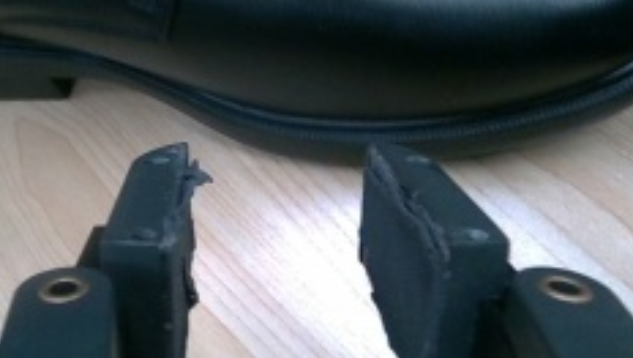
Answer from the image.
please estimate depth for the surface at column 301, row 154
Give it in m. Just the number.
0.191
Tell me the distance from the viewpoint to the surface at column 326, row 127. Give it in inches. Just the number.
7.0
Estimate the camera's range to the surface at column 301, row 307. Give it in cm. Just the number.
17.3
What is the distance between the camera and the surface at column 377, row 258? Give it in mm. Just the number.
98
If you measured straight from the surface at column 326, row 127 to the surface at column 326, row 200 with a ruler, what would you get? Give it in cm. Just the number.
2.5
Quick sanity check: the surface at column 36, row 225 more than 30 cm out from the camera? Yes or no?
no
